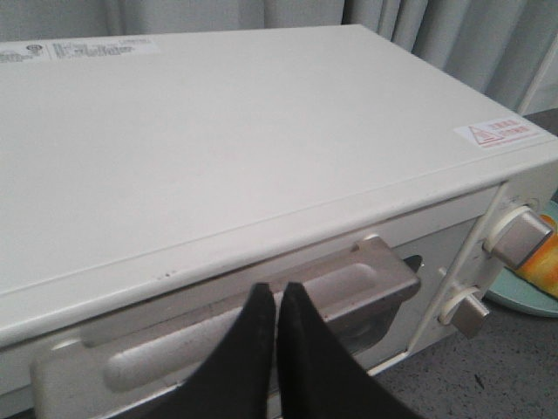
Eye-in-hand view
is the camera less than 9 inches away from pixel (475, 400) no
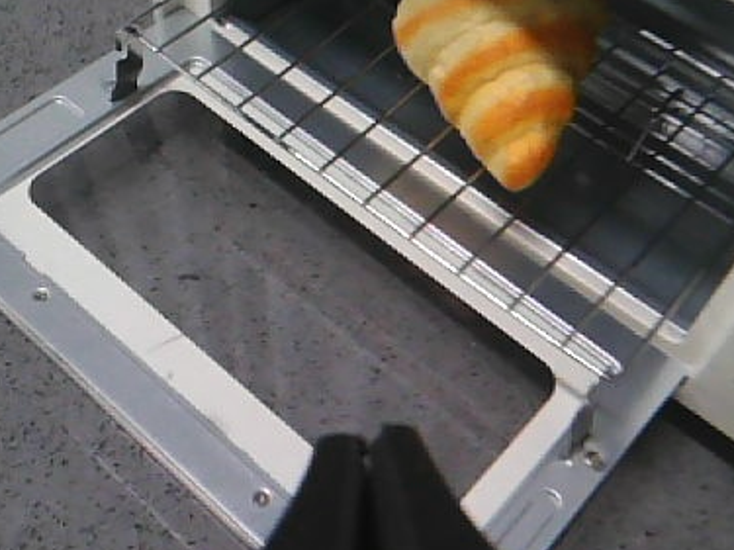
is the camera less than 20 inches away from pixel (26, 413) yes
